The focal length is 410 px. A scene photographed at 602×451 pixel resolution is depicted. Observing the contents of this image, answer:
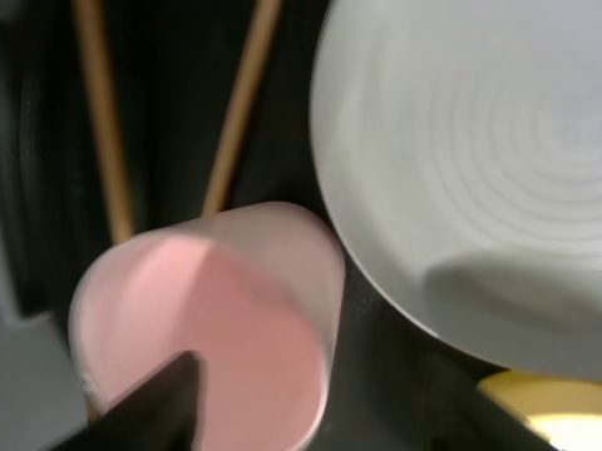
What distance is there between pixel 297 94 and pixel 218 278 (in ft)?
0.306

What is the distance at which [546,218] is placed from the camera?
0.153m

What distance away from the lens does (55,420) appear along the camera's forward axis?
9.55 inches

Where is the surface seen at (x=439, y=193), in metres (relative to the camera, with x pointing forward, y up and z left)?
(0.162, 0.013, -0.056)

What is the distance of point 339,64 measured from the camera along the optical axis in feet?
0.481

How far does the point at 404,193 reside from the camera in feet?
0.545

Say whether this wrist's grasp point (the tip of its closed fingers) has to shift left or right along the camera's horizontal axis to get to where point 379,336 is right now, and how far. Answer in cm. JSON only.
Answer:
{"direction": "right", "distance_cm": 3.5}

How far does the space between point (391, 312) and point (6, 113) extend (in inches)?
7.94

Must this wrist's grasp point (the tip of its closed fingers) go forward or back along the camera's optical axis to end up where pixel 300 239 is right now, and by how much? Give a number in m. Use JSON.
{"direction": "forward", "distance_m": 0.048}

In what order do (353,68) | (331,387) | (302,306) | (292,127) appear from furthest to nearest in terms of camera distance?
(331,387), (292,127), (353,68), (302,306)

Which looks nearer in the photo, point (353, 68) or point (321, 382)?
point (321, 382)

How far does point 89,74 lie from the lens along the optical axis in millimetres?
175

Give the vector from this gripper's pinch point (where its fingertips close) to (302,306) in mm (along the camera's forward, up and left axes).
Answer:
(6, 15, 1)

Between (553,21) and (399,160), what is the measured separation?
0.228 ft

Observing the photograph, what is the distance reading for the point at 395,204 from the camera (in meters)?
0.168

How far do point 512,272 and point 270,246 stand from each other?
107 millimetres

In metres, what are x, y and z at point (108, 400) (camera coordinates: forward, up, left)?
(0.127, -0.055, 0.060)

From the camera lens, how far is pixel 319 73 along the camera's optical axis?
14.5 cm

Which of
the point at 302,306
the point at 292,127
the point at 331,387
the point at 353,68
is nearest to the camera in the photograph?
the point at 302,306

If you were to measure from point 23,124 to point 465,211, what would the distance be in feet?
0.664

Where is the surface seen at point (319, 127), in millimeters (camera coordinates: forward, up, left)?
(151, 37, -7)

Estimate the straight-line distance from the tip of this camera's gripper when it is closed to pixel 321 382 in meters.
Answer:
0.011

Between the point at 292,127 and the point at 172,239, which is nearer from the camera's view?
the point at 172,239

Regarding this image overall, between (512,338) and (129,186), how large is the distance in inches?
7.36

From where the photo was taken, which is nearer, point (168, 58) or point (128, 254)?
point (128, 254)

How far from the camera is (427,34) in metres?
0.148

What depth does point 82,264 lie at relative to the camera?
0.221m
